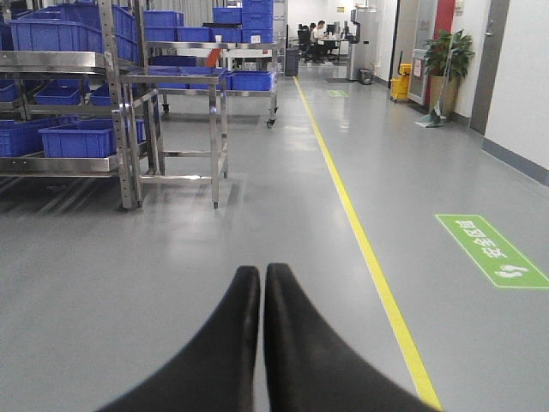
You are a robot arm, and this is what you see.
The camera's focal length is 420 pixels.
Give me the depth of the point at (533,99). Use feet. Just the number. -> 10.4
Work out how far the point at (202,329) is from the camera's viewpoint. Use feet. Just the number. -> 0.3
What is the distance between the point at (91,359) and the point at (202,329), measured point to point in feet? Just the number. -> 5.0
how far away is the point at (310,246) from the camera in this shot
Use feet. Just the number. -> 7.0
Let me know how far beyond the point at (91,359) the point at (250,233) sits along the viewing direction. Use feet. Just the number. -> 2.8
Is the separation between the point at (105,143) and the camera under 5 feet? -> No
